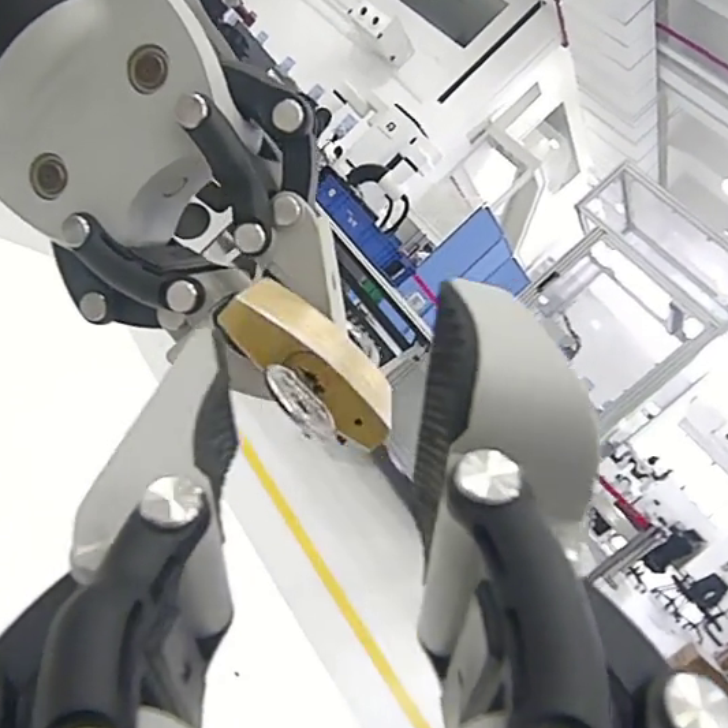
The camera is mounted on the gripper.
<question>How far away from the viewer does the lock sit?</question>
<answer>Approximately 5.8 inches.</answer>
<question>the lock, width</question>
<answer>Approximately 0.9 inches.</answer>
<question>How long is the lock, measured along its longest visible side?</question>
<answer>Approximately 1.9 inches.</answer>
